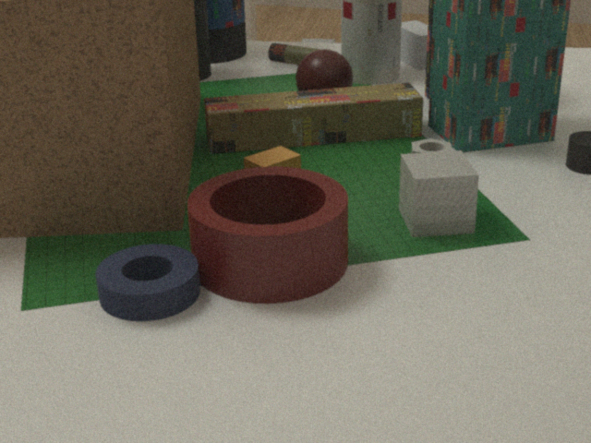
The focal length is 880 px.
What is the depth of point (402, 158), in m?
0.638
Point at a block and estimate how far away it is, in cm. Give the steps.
Position in the image: (438, 193)
Edge pixels: (436, 153), (441, 234)
Size in the image = √((441 - 436)² + (234 - 153)²) = 81 px
True size ≈ 6.1 cm
Depth = focal length × true size / size in the image = 880 × 6.1 / 81 = 66.3 cm
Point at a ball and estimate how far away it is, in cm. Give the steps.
Position in the image: (323, 71)
Edge pixels: (296, 71), (350, 67)
Size in the image = √((350 - 296)² + (71 - 67)²) = 54 px
True size ≈ 5.1 cm
Depth = focal length × true size / size in the image = 880 × 5.1 / 54 = 83.1 cm
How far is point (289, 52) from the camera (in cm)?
99.0
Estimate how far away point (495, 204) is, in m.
0.667
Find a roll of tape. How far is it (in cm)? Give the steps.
Position in the image: (271, 248)
Edge pixels: (190, 235), (347, 235)
Size in the image = 347 - 190 = 157 px
True size ≈ 10.0 cm
Depth = focal length × true size / size in the image = 880 × 10.0 / 157 = 56.1 cm
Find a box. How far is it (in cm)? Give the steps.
Position in the image: (313, 117)
Edge pixels: (206, 126), (422, 109)
Size in the image = √((422 - 206)² + (126 - 109)²) = 217 px
True size ≈ 19.2 cm
Depth = focal length × true size / size in the image = 880 × 19.2 / 217 = 77.9 cm
